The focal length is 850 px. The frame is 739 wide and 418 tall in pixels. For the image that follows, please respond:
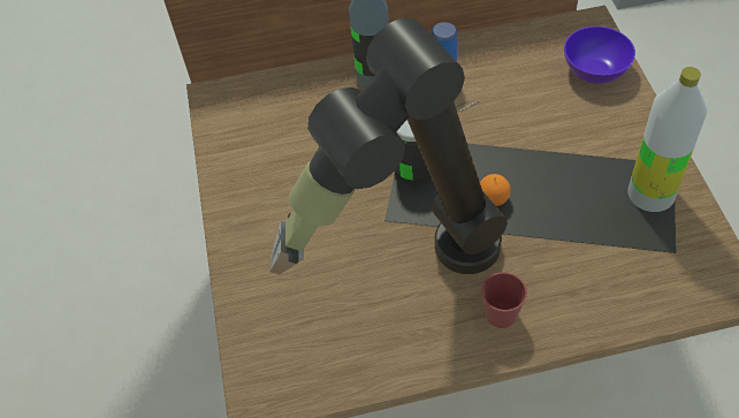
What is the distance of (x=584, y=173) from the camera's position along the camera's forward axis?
1627mm

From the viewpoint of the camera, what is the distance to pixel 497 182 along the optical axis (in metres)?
1.558

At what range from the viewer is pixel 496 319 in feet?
4.635

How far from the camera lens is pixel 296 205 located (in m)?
1.165

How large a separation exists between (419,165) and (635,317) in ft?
1.572

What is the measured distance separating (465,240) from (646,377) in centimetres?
104.6

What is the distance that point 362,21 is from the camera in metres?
1.650

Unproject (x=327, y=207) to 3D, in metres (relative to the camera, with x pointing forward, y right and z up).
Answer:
(1.152, -0.056, 0.001)

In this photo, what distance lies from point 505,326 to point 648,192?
0.368 m

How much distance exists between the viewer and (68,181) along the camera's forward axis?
273.6cm

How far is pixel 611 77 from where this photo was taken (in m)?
1.711

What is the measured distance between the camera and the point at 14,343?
2.396 meters

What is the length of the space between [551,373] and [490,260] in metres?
0.853

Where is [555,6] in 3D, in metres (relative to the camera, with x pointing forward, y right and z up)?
(2.103, 0.459, 0.500)

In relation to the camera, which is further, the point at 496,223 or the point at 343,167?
the point at 496,223

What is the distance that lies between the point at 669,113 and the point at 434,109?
479mm

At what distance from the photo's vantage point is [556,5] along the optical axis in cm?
210.0

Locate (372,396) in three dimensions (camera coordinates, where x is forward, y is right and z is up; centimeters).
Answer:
(138.4, 0.5, -30.6)

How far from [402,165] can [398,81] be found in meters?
0.541
